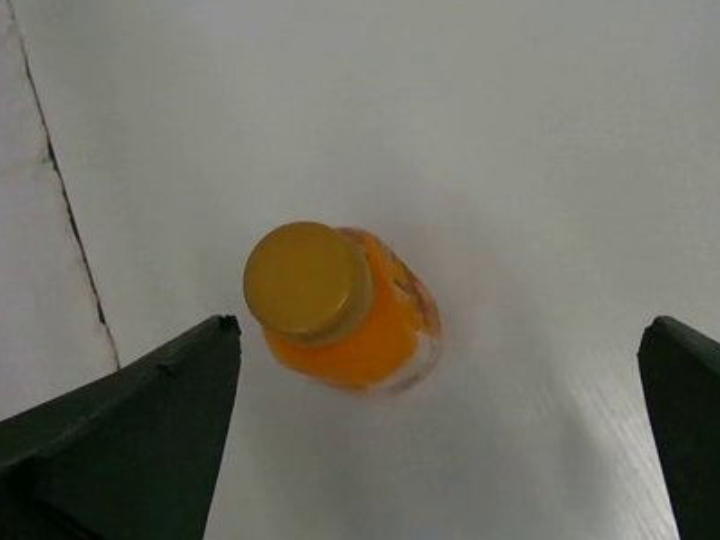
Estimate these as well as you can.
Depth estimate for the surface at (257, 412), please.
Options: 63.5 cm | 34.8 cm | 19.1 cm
34.8 cm
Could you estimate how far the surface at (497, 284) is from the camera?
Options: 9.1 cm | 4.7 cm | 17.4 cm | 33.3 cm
33.3 cm
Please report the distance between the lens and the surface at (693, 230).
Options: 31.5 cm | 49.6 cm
31.5 cm
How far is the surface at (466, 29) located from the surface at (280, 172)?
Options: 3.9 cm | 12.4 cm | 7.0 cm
12.4 cm
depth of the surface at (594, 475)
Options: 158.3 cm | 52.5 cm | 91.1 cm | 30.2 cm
30.2 cm
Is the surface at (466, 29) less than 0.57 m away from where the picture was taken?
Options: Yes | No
Yes
